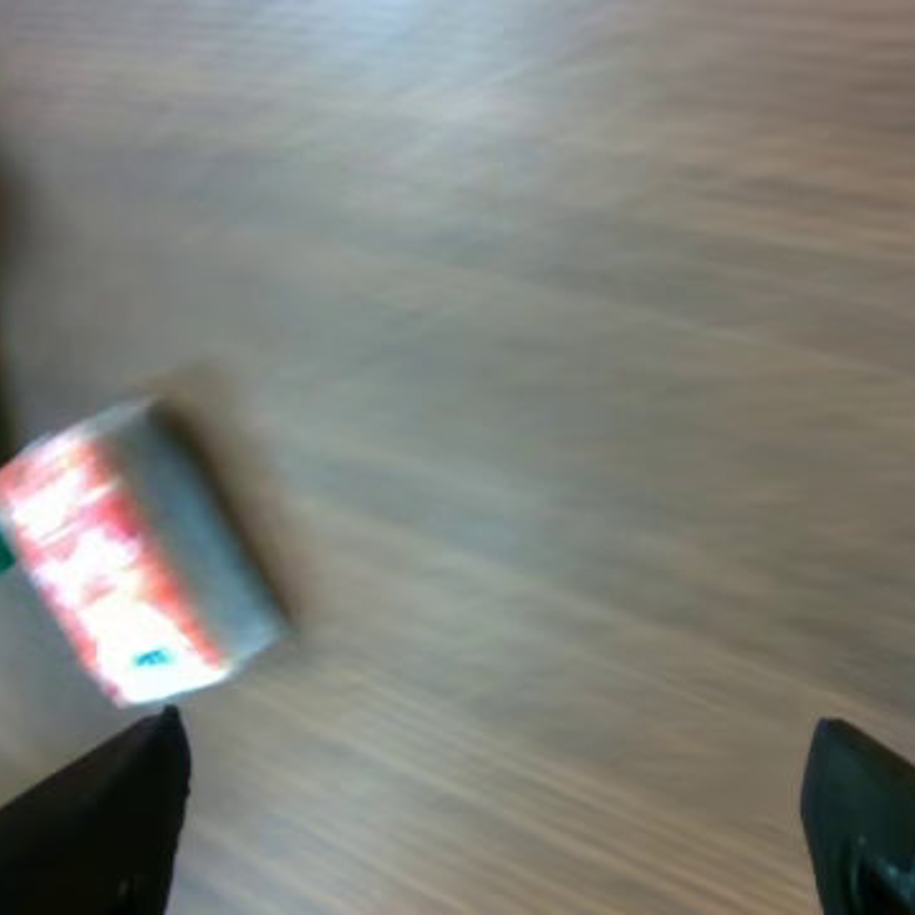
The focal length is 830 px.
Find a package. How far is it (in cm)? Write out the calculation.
Position in the image: (138, 562)
Opposite edges: (59, 432), (210, 682)
Span in the image = sqrt((210 - 59)^2 + (682 - 432)^2) = 292 px
True span: about 7.3 cm
Distance from the camera = focal length * true span / span in the image = 830 * 7.3 / 292 = 20.8 cm
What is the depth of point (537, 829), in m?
0.21
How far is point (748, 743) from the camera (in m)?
0.17
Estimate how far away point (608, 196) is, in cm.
14.5
